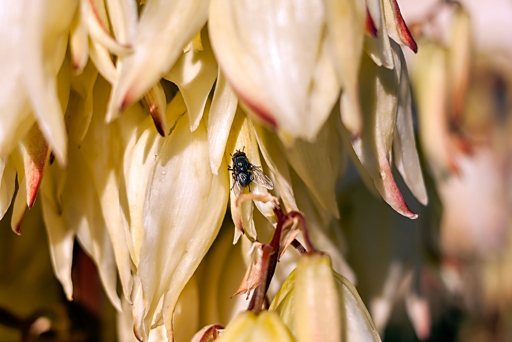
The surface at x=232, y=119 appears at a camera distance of 13 centimeters.
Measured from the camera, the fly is 13 centimeters away.
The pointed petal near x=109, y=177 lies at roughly 14 centimeters from the camera.
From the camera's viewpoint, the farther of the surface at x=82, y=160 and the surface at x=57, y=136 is the surface at x=82, y=160.
